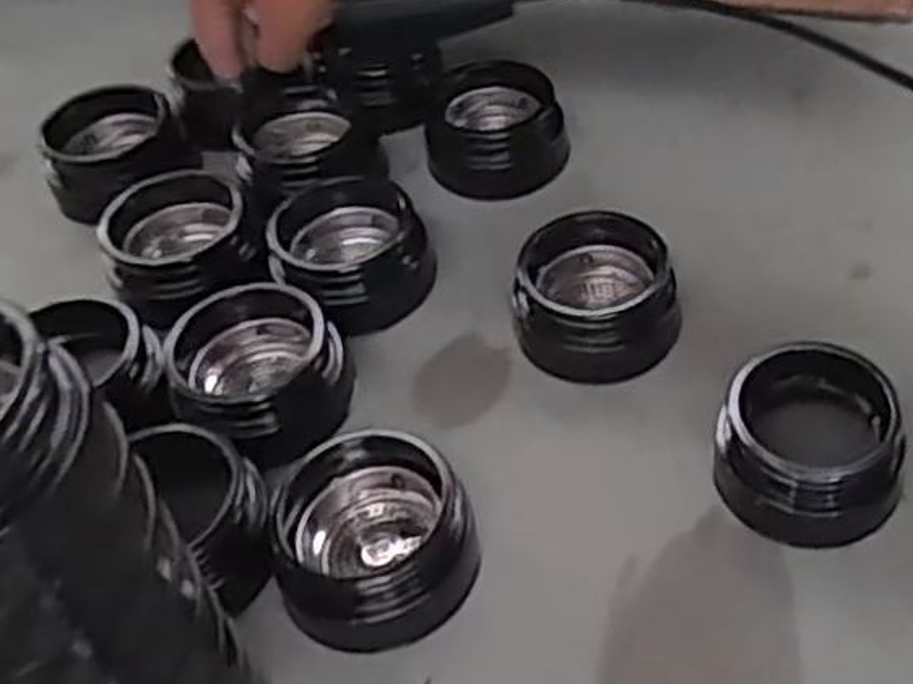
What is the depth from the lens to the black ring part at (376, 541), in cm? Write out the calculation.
Opposite edges: (376, 429), (376, 652)
True size across the line of sight ≈ 7.1 cm
Apparent size = 652 − 429 = 223 px
Focal length ≈ 1100 px
Depth = focal length × true size / apparent size = 1100 × 7.1 / 223 = 35.0 cm
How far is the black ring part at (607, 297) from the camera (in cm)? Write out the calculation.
Opposite edges: (598, 209), (599, 385)
True size across the line of sight ≈ 6.8 cm
Apparent size = √((599 − 598)² + (385 − 209)²) = 176 px
Depth = focal length × true size / apparent size = 1100 × 6.8 / 176 = 42.5 cm
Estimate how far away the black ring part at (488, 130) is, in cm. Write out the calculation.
Opposite edges: (423, 132), (567, 132)
True size across the line of sight ≈ 6.6 cm
Apparent size = 567 − 423 = 144 px
Depth = focal length × true size / apparent size = 1100 × 6.6 / 144 = 50.4 cm
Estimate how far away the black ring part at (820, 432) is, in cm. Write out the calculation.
Opposite edges: (809, 341), (809, 548)
True size across the line of sight ≈ 7.0 cm
Apparent size = 548 − 341 = 207 px
Depth = focal length × true size / apparent size = 1100 × 7.0 / 207 = 37.2 cm
